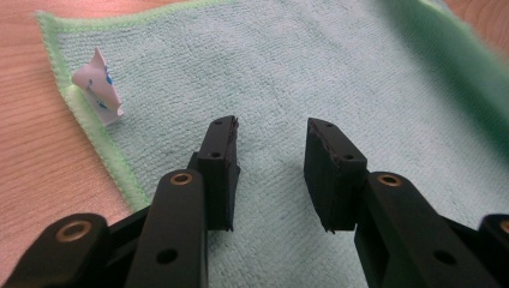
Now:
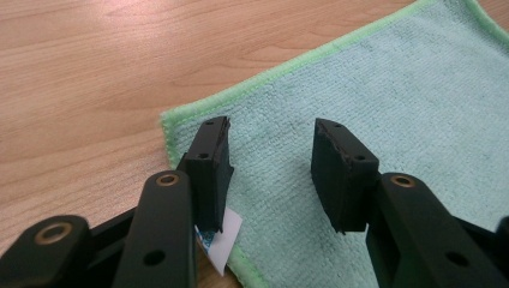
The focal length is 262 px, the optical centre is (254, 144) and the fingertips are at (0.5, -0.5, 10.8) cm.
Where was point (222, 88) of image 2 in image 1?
[117, 14]
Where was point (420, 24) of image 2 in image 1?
out of view
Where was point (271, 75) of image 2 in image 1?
[176, 6]
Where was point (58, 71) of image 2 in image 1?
out of view
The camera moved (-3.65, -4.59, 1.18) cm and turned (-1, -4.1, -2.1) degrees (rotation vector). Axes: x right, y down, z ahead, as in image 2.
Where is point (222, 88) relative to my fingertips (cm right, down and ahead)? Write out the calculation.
Same point in image 1: (117, 14)
Lens distortion: small
Corrected for the turn = (117, 14) rotated by (1, 4.1, 2.1) degrees = (144, 8)
Disparity in y = 8 - 88 = -80 px
Pixels from centre = 8 - 144 = -136 px
Depth = (focal length · move down - pixels from centre · move ahead) / disparity = (262 · (-4.59) - (-136) · 1.18) / (-80) = (-1202.58 - (-160.48)) / (-80) = -1042.1 / (-80) = 13.0 cm
Right of the camera = (x - centre x) · depth / focal length = (222 - 254) · 13.0 / 262 = -1.6 cm
Down from the camera = (y - centre y) · depth / focal length = (88 - 144) · 13.0 / 262 = -2.8 cm
From the fingertips = (right, down, depth) - fingertips = (-1.6, -2.8, 13.0) - (0.5, -0.5, 10.8) = (-2.1, -2.3, 2.2) cm
If I closed now, would that point be between the fingertips? no
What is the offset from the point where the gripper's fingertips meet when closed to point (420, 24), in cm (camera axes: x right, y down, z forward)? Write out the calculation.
Same point in image 1: out of view, so can't triangulate
Estimated depth ≈ 18.9 cm
Right of the camera ≈ 12.2 cm
Down from the camera ≈ -8.8 cm
From the fingertips = (right, down, depth) - fingertips = (12.2, -8.8, 18.9) - (0.5, -0.5, 10.8) = (11.7, -8.3, 8.1) cm
If I closed now, would that point be between the fingertips? no
